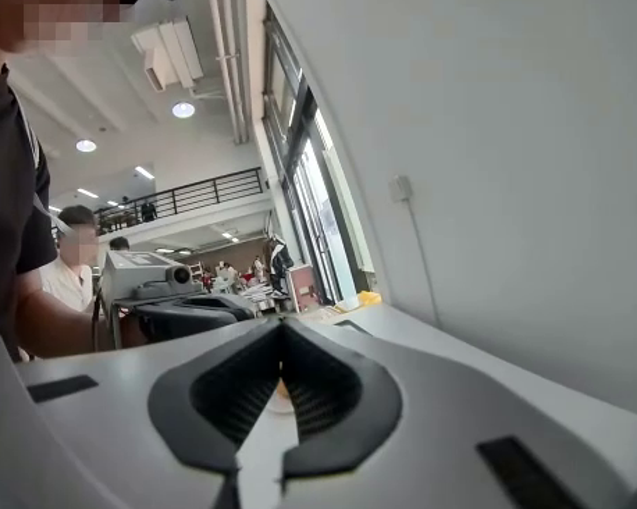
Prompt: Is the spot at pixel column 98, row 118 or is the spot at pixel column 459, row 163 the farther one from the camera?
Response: The spot at pixel column 98, row 118

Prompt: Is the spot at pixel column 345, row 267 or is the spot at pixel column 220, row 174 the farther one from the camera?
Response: The spot at pixel column 220, row 174

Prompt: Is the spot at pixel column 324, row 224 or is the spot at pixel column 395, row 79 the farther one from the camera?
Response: The spot at pixel column 324, row 224

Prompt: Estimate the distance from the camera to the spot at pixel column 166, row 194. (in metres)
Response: Around 4.96 meters

